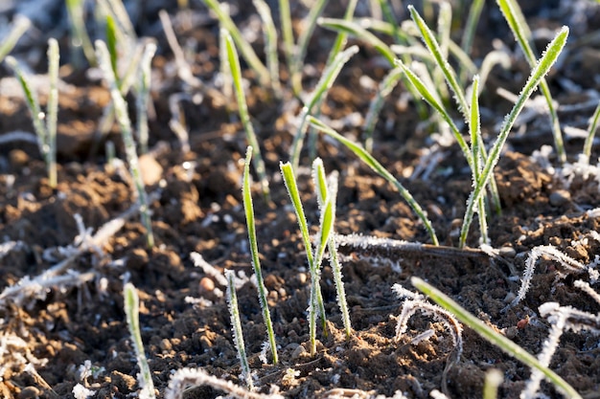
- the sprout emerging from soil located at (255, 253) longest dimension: 7.8 cm.
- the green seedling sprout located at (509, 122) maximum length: 8.8 cm.
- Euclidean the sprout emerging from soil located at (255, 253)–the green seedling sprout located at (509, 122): 10.7 cm.
